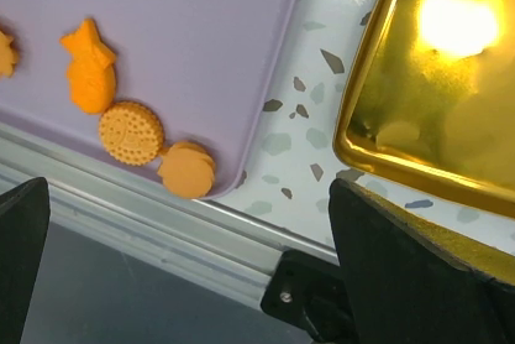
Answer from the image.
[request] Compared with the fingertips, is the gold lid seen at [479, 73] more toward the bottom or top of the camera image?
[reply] Top.
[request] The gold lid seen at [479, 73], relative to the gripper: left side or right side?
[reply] Right.
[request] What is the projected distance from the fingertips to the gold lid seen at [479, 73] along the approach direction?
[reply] ~100 mm.
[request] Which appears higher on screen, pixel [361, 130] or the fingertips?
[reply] Pixel [361, 130].
